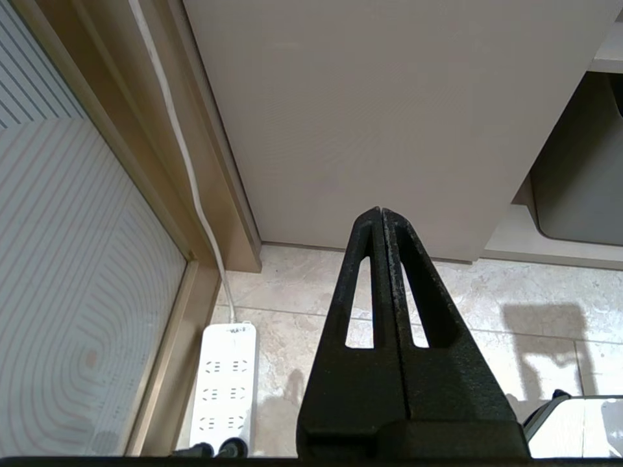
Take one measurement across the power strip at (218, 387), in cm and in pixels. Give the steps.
Physical span ≈ 9.6 cm
Endpoints: (195, 386), (255, 390)
Span in pixels = √((255 − 195)² + (390 − 386)²) = 60 px
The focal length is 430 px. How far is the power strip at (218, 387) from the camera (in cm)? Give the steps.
Distance = focal length × physical span ÷ span in pixels = 430 × 9.6 ÷ 60 = 68.8 cm
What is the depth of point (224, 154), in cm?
56.4
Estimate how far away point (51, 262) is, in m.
0.390
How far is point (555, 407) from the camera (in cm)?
44.9
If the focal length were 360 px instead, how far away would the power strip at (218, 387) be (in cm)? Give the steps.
Distance = focal length × physical span ÷ span in pixels = 360 × 9.6 ÷ 60 = 57.6 cm
